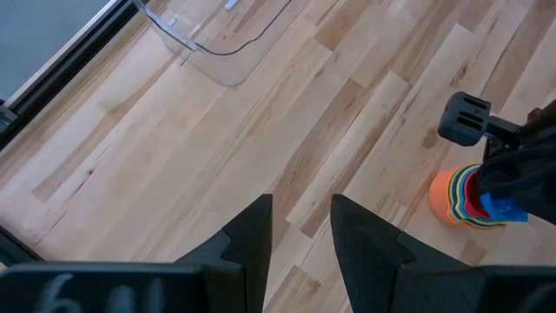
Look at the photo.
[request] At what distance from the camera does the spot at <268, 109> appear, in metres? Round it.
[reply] approximately 0.41 metres
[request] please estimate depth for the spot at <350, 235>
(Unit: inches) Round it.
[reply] approximately 3 inches
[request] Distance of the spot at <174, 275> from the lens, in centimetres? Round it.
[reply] approximately 3 centimetres
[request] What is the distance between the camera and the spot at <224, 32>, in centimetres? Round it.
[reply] approximately 43 centimetres
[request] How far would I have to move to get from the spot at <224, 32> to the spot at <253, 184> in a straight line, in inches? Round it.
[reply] approximately 9 inches
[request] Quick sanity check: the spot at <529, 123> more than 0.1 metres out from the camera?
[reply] yes
